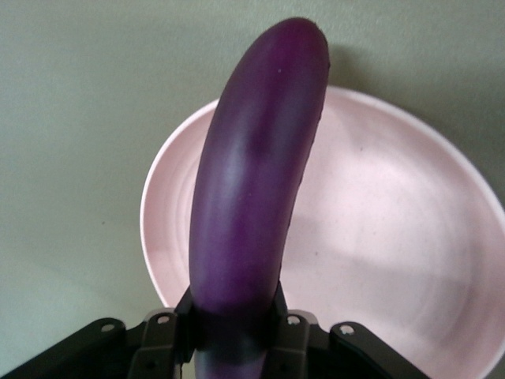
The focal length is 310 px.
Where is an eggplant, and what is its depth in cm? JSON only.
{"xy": [265, 120], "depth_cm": 9.1}
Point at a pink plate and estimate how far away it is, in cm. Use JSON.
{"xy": [395, 245], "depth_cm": 15.8}
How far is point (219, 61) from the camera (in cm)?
16.6
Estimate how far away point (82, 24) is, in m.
0.192
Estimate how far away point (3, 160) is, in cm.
27.1
